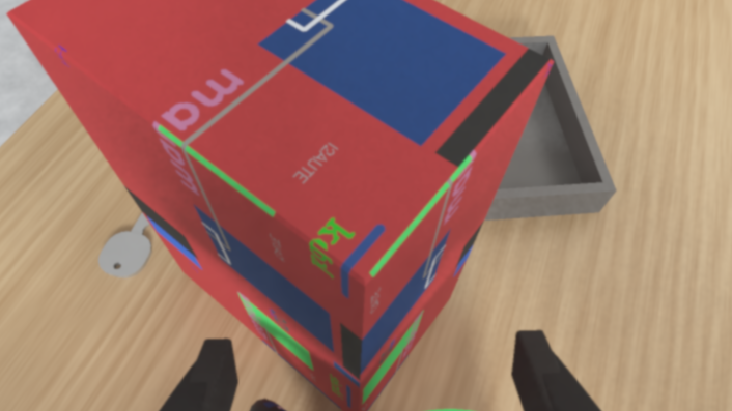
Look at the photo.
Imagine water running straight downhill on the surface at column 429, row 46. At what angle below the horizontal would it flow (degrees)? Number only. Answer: 0
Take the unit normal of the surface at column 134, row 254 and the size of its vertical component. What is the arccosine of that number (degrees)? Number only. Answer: 0
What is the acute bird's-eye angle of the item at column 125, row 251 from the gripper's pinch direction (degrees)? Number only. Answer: 73
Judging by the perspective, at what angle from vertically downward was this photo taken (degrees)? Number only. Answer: 30
